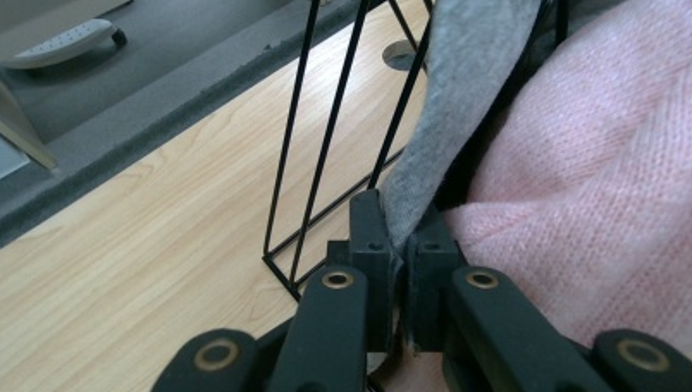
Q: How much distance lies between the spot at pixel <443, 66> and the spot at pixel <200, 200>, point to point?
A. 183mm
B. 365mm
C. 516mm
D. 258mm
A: D.
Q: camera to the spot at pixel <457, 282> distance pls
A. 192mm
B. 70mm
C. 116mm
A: B.
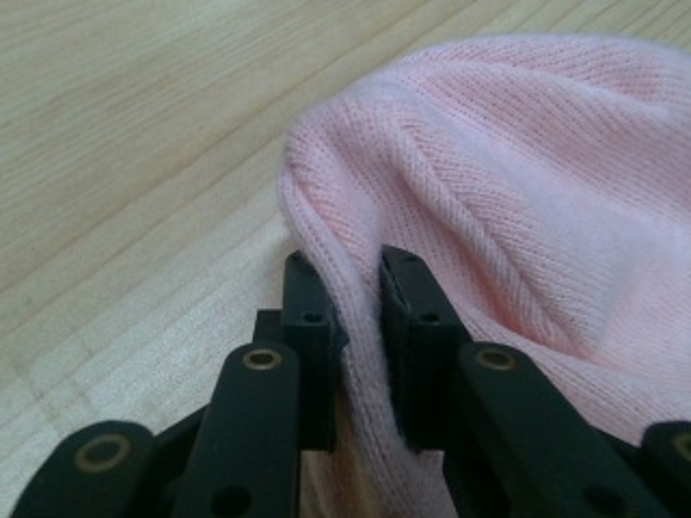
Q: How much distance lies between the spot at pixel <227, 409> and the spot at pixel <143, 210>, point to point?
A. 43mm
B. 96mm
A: B.
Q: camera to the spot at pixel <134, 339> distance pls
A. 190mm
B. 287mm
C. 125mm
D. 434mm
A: C.
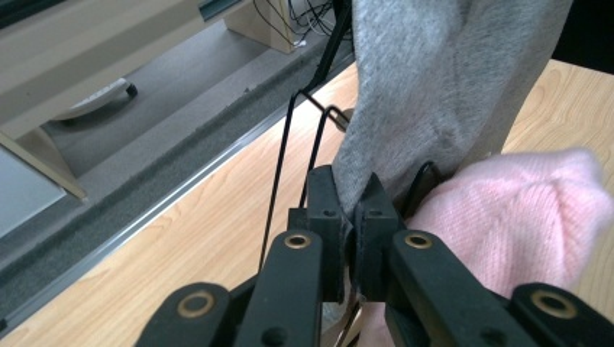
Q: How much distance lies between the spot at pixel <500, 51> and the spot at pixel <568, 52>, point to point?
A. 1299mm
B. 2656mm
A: A.
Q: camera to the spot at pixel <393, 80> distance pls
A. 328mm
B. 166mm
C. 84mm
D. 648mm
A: C.
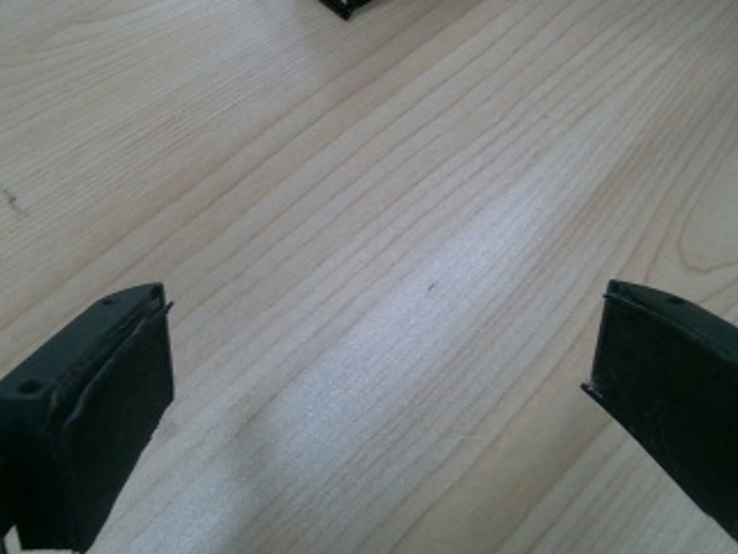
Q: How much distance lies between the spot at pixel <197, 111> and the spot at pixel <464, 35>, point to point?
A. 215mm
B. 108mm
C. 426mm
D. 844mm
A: B.
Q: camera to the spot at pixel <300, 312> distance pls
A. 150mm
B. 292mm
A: A.
